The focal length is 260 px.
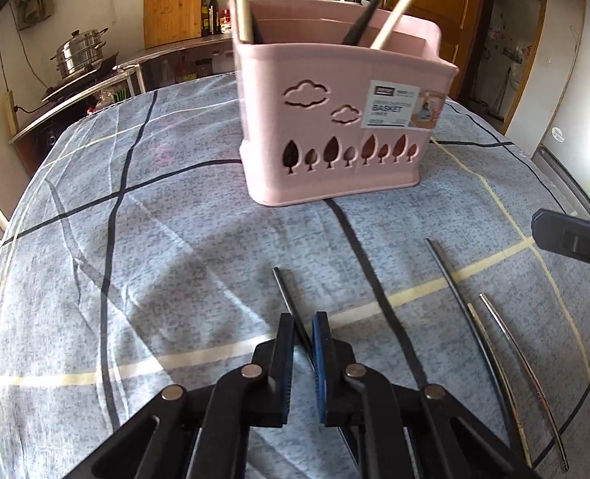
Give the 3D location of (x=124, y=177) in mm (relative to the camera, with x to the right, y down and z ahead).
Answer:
(-159, -60, 197)

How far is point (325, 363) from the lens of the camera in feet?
0.261

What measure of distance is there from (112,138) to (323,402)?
14.12 inches

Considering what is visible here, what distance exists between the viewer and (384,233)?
0.531ft

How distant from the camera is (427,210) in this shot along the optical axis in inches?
7.05

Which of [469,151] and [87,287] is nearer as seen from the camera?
[87,287]

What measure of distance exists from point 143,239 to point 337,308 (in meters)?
0.133

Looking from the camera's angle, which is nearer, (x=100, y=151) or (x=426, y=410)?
(x=426, y=410)

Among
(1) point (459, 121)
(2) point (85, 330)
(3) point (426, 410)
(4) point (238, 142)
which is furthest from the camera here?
(1) point (459, 121)

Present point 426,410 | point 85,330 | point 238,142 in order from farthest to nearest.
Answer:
point 238,142
point 85,330
point 426,410

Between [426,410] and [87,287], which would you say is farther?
[87,287]

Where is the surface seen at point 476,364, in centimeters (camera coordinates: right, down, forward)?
(10.3, 6.9, 10.7)

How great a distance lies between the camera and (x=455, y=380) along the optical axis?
10.3 cm

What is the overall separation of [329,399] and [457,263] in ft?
0.441

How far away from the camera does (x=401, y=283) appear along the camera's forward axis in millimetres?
139

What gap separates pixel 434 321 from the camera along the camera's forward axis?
12.5 cm

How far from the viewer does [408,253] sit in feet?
0.501

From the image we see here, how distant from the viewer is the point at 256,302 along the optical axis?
0.130 metres

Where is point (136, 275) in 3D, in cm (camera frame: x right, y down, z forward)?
(-9.7, 2.0, 13.5)

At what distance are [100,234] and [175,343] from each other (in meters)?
0.112

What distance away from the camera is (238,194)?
18.4cm

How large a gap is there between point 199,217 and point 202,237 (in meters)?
0.020
